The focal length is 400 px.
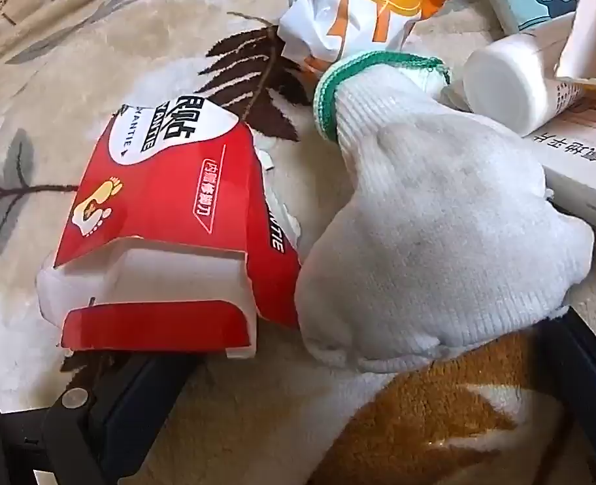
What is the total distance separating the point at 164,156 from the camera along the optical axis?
0.352 feet

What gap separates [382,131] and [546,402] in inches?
3.26

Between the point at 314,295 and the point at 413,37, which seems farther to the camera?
the point at 413,37

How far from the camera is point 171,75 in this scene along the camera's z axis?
16.5cm

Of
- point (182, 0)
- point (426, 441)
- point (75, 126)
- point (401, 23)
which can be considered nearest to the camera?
point (426, 441)

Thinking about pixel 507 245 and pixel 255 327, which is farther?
pixel 255 327

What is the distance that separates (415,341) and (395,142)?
39 mm

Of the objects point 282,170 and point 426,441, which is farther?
point 282,170

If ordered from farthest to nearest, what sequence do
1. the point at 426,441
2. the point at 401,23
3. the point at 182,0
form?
the point at 182,0 → the point at 401,23 → the point at 426,441

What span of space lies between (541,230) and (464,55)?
127mm

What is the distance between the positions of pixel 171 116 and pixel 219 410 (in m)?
0.084

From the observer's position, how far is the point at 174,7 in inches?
7.28

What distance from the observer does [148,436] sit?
84 mm

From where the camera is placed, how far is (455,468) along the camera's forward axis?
8.3 centimetres

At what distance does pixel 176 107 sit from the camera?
116mm

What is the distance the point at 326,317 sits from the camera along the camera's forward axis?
0.082 metres

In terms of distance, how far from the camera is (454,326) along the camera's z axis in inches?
2.69

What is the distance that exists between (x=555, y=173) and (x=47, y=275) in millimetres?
151

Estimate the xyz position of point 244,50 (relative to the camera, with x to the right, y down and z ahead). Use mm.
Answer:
(-27, -87, 170)

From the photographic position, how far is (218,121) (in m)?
0.115

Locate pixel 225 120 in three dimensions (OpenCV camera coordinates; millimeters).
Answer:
(-23, -36, 116)

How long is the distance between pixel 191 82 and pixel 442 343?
14.7cm

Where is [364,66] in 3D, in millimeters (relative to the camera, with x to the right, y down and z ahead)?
(18, -50, 105)
